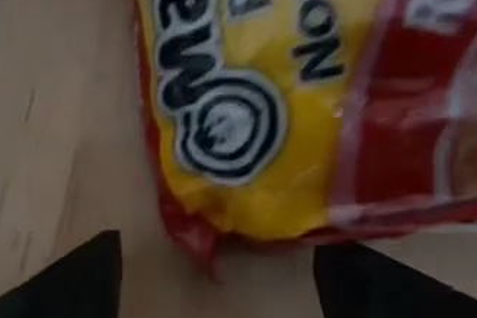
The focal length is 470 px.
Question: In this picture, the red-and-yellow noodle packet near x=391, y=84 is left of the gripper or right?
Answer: Right, judging by the image.

